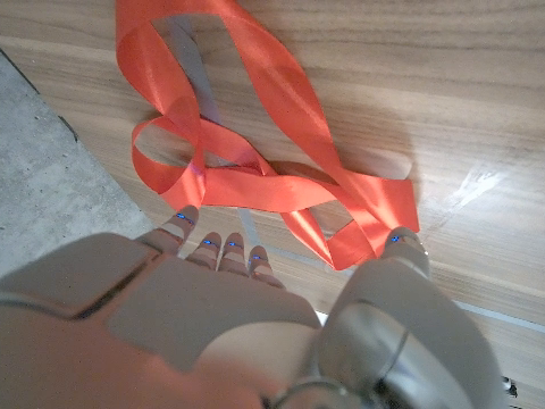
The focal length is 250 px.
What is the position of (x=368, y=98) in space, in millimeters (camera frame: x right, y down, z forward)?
(61, -62, 156)

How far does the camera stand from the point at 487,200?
17.9cm

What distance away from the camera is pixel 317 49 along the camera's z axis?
14.7cm

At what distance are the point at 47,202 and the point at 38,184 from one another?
0.024 meters

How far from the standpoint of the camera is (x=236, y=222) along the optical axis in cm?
35.8

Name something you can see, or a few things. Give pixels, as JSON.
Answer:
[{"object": "ribbon", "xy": [259, 114]}]

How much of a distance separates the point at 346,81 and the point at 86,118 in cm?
28.9

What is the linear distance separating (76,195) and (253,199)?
26.8cm

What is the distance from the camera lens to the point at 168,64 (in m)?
0.188

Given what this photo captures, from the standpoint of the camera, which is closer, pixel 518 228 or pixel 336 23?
pixel 336 23

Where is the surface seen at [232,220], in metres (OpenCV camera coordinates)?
(-0.056, 0.022, 0.361)

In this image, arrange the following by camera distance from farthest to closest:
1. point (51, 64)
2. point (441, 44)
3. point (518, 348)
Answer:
point (518, 348)
point (51, 64)
point (441, 44)

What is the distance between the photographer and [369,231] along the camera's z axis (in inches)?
8.13

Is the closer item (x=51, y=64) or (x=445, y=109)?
(x=445, y=109)

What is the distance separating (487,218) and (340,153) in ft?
0.417

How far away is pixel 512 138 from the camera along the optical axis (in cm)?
14.1

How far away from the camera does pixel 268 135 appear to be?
0.699ft

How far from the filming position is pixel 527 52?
112mm
